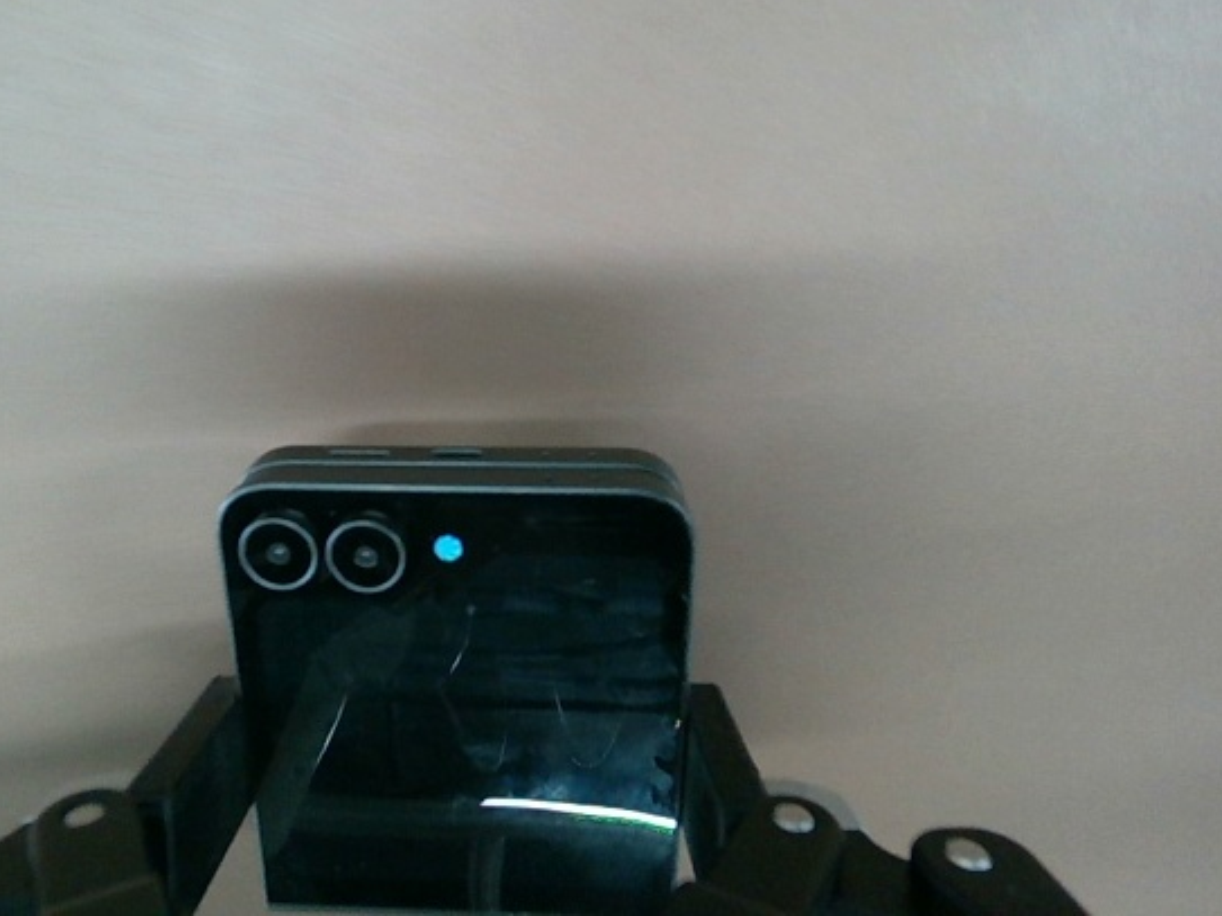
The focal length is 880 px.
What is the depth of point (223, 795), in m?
0.139
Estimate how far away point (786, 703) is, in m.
0.198
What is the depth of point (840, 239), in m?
0.180
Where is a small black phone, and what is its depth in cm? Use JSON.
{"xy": [460, 617], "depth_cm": 13.5}
